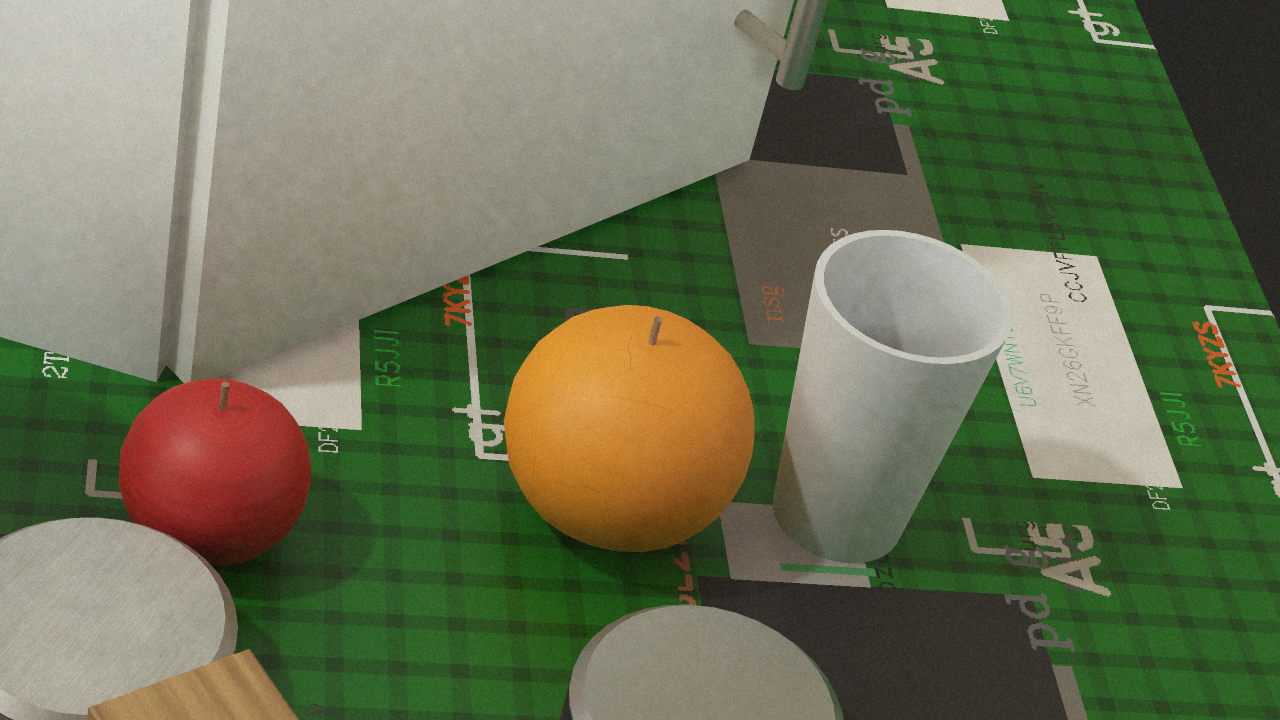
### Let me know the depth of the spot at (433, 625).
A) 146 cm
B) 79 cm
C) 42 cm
B) 79 cm

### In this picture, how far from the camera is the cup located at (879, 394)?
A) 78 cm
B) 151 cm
A) 78 cm

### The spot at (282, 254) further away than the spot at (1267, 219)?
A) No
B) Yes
A) No

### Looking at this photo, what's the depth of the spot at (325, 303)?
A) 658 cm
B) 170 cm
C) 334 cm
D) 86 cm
D) 86 cm

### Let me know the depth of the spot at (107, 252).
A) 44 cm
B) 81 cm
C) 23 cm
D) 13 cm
B) 81 cm

